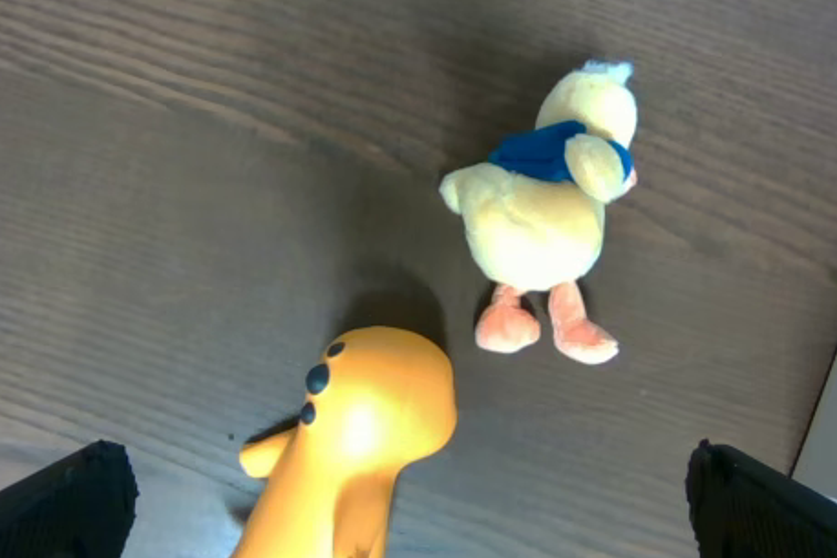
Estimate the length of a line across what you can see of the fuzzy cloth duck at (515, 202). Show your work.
Real size: about 8.2 cm
Edge pixels: (442, 194), (603, 213)
Size in the image = sqrt((603 - 442)^2 + (213 - 194)^2) = 162 px
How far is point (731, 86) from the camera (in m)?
0.35
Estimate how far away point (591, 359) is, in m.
0.27
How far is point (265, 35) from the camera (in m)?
0.33
